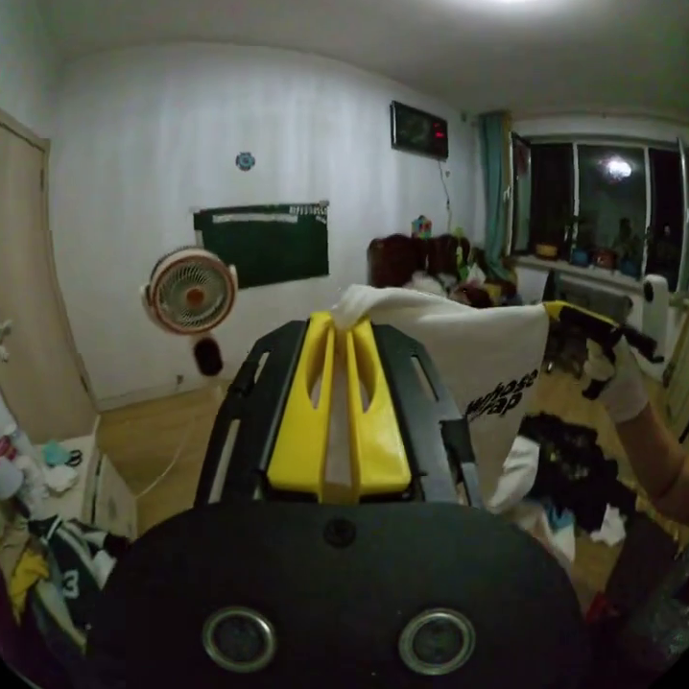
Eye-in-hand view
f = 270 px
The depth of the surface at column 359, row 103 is 2051 millimetres.
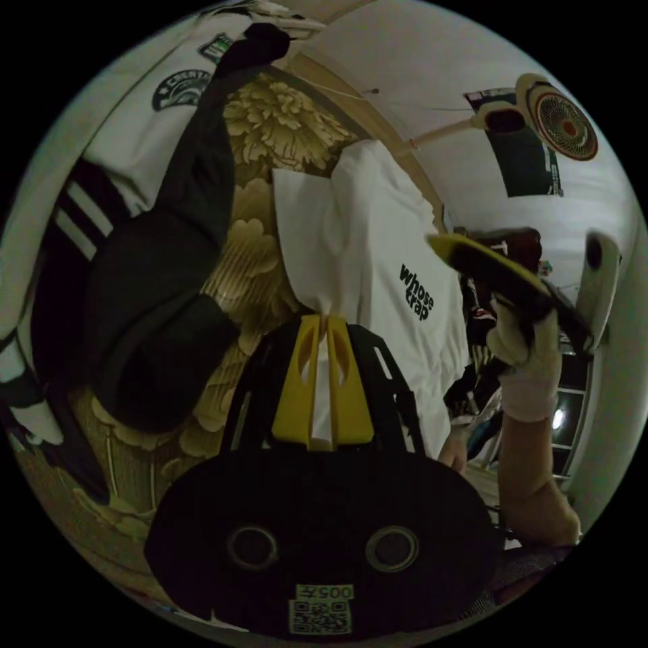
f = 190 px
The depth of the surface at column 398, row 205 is 315 millimetres.
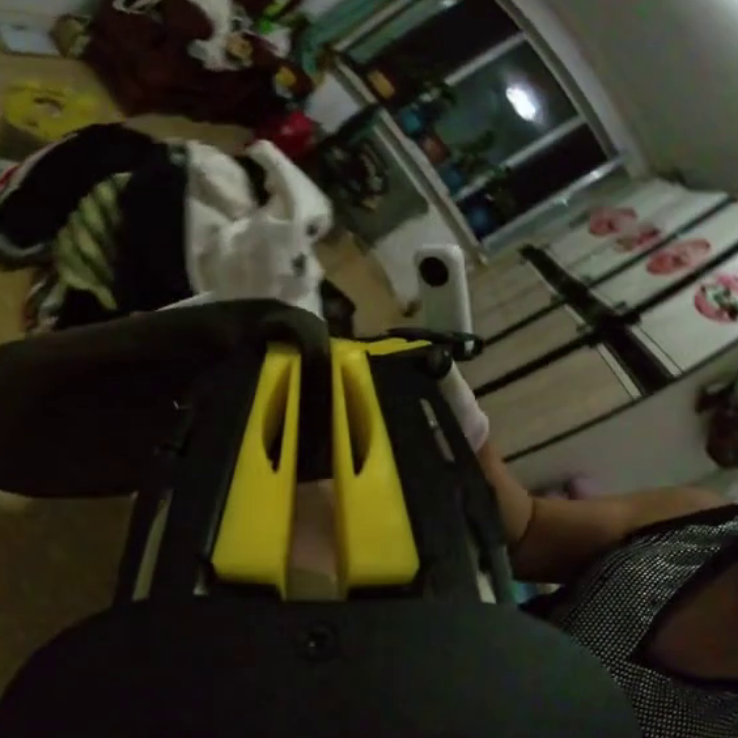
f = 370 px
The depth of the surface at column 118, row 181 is 345 millimetres.
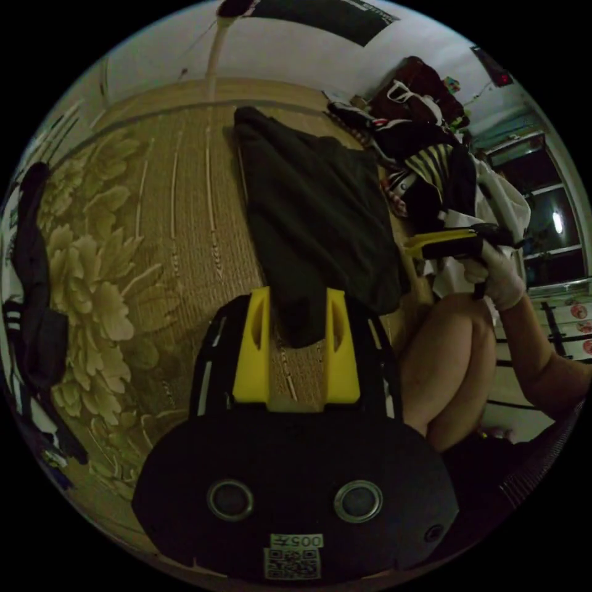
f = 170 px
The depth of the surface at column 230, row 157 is 222 millimetres.
